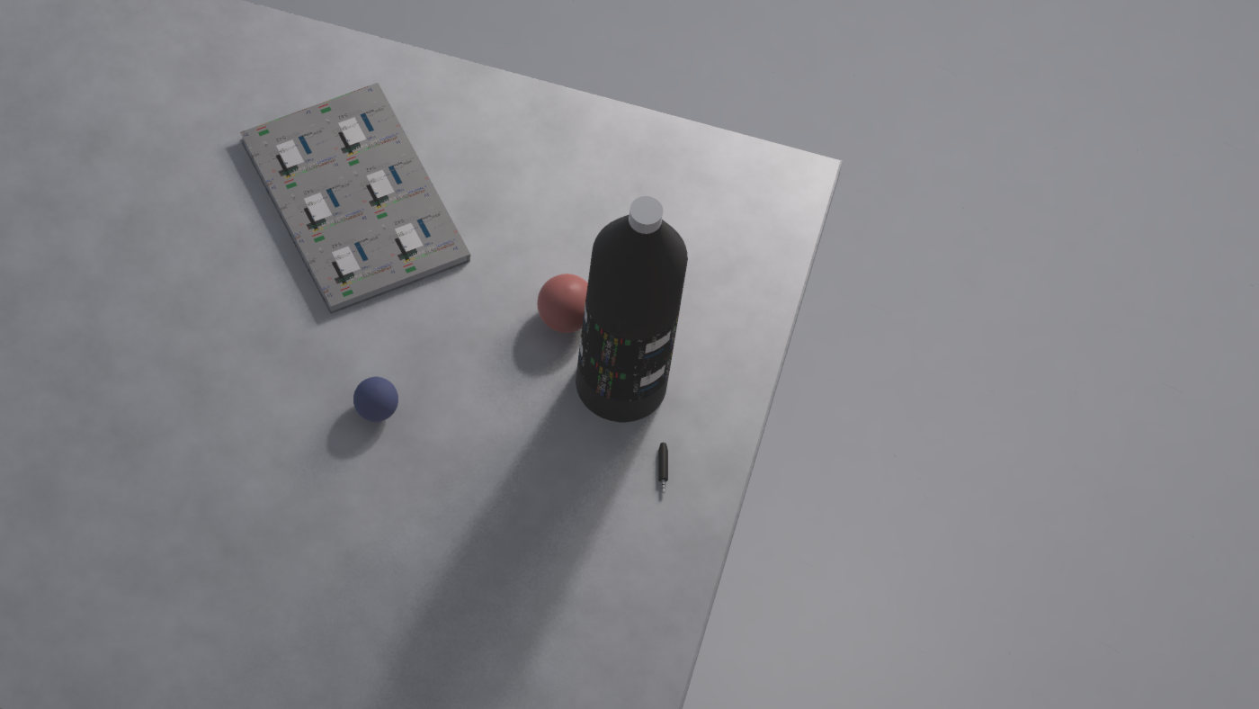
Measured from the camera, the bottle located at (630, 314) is 4.12 m away.
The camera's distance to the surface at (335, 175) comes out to 4.39 m.
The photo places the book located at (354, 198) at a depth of 4.38 m.
